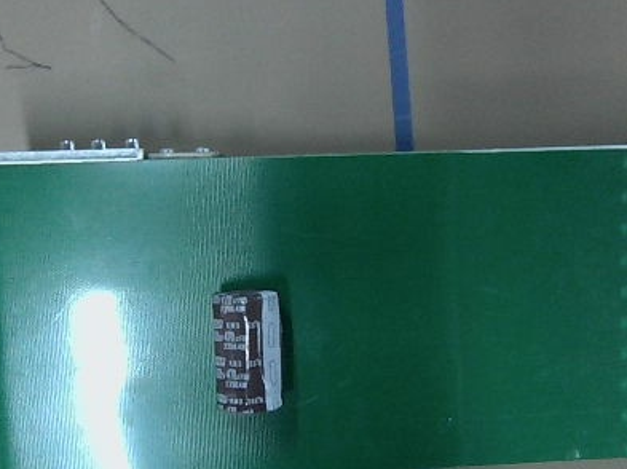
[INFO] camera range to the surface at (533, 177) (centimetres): 34.9
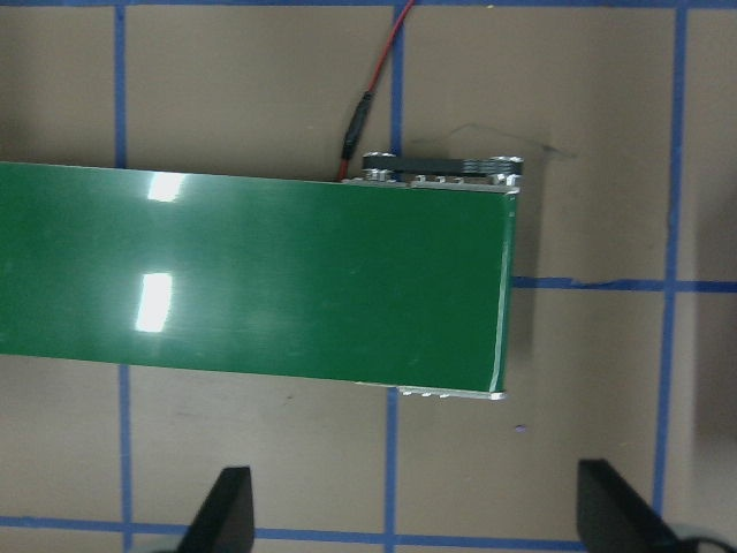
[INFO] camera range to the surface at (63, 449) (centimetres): 49.6
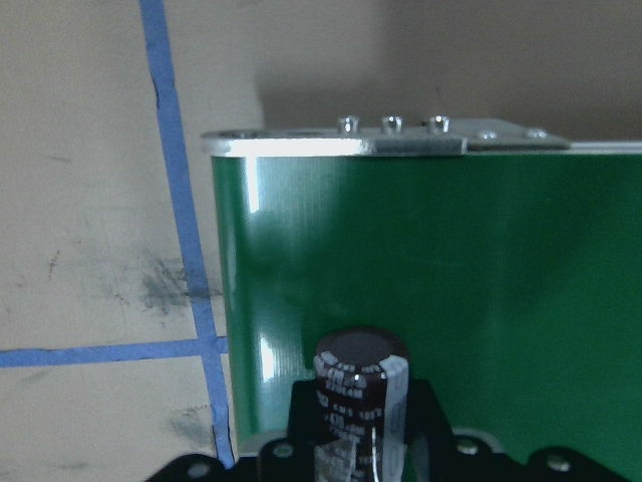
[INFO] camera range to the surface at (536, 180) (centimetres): 14.7
